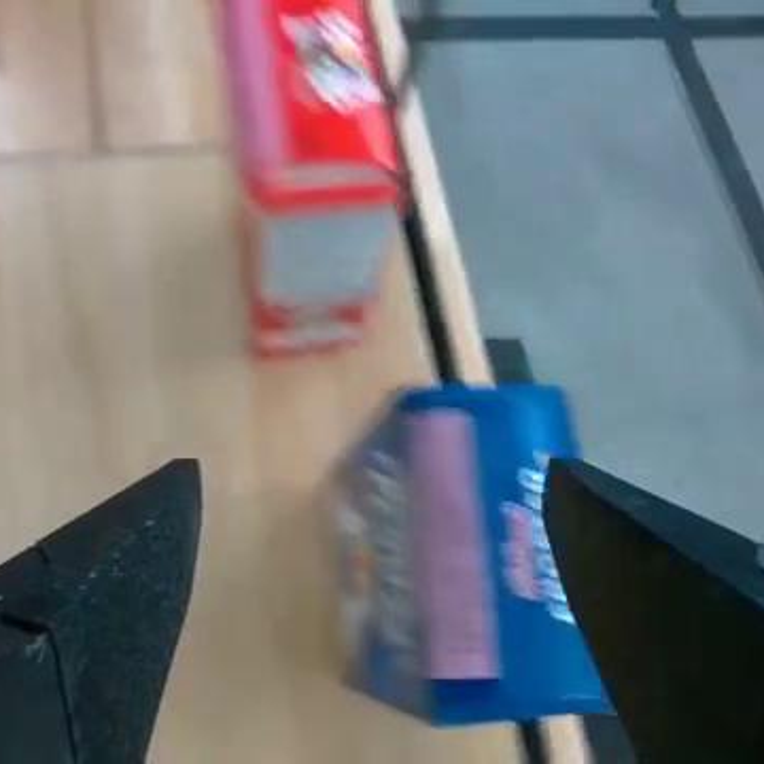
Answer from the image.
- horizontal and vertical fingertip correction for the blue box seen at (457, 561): 2 cm to the right, 3 cm down
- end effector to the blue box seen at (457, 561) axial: 2 cm
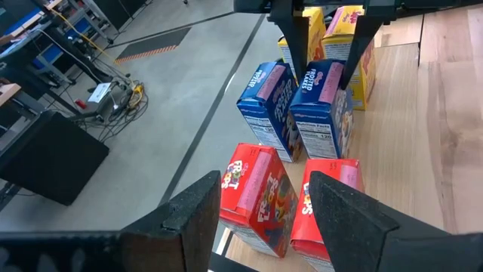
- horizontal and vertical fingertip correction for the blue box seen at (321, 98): 6 cm to the right, 1 cm up
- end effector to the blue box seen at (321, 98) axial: 13 cm
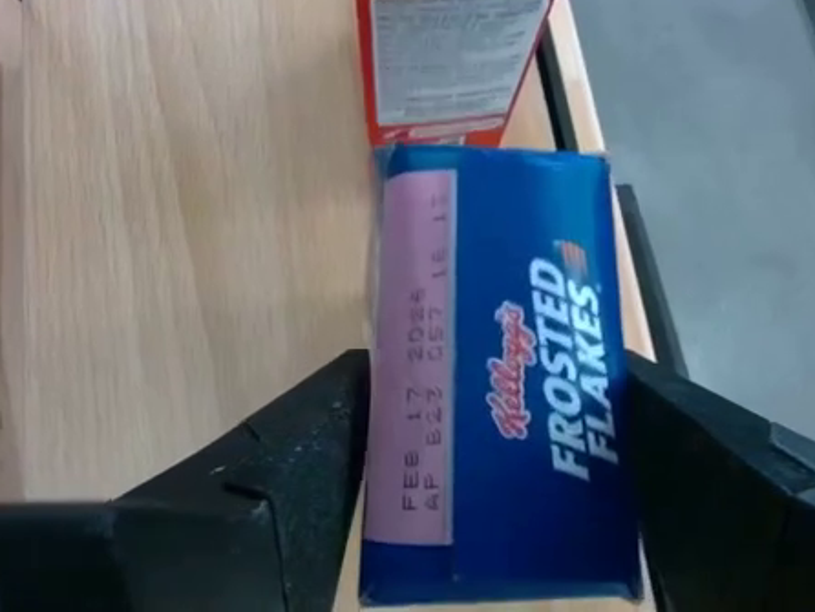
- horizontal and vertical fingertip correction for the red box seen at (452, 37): 1 cm to the left, 6 cm up
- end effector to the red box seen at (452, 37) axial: 4 cm
